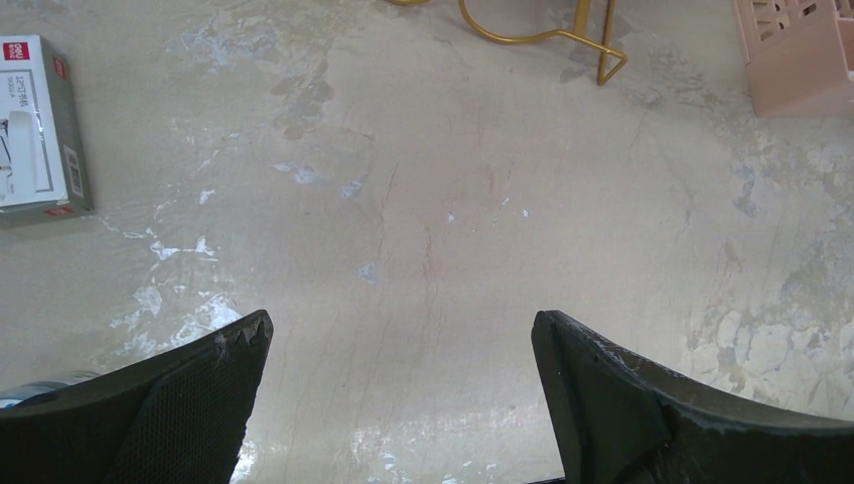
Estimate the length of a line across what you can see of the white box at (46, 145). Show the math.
Actual size ≈ 11.2 cm
Endpoints: (46, 41), (46, 213)
Apparent size = 213 - 41 = 172 px
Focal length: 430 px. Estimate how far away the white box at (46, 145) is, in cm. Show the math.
Distance from the camera = focal length × actual size / apparent size = 430 × 11.2 / 172 = 28.0 cm
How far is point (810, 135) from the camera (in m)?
0.513
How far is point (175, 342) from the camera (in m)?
0.302
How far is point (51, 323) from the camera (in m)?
0.283
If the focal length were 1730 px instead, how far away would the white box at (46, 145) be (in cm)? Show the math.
Distance from the camera = focal length × actual size / apparent size = 1730 × 11.2 / 172 = 112.7 cm
